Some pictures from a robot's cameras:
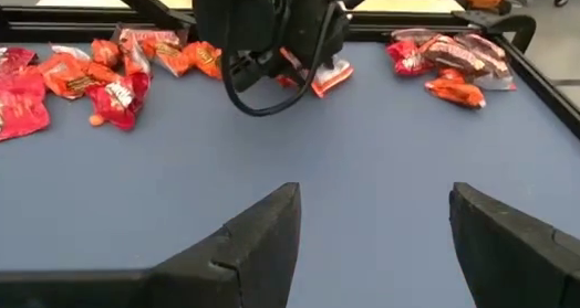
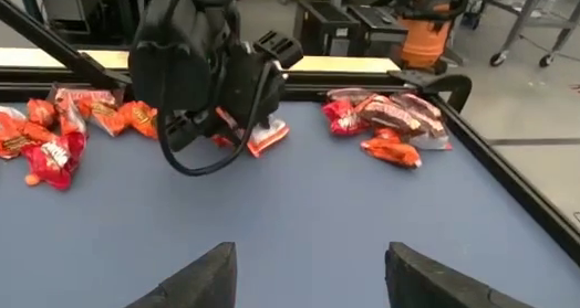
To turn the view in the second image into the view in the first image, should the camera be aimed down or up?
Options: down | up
down
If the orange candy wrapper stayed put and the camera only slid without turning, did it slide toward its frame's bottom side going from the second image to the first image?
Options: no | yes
yes
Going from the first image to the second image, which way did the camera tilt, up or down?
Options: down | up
up
